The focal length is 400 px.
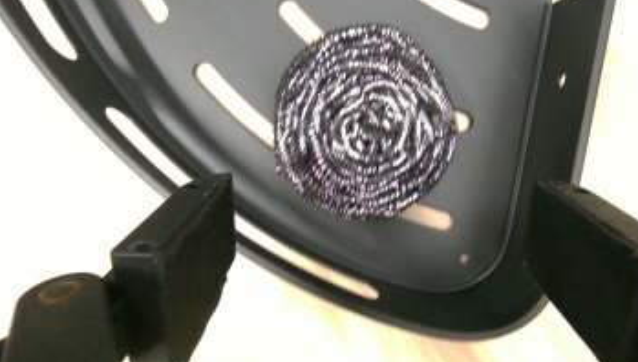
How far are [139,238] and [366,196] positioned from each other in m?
0.073

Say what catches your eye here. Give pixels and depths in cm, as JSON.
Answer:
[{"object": "steel wool scourer", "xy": [366, 121], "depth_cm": 11.9}]

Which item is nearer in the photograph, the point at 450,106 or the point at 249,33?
the point at 450,106

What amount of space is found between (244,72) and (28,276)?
12.3cm

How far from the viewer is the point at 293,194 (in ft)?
0.527

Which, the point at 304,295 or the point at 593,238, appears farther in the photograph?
the point at 304,295

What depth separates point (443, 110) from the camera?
0.386ft

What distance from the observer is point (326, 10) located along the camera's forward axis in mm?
151

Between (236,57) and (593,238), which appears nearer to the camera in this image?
(593,238)

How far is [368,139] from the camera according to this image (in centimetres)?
11.9

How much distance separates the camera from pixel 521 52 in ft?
0.495

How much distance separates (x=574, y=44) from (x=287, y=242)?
0.416ft

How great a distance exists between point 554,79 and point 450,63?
38 mm

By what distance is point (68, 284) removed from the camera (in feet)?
0.210

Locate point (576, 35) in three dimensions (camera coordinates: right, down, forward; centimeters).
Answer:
(8.7, -4.9, 12.7)

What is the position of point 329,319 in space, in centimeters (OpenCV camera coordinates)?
(0.5, 5.8, 16.9)

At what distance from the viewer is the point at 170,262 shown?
65 mm

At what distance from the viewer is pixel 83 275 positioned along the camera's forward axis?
0.066 meters
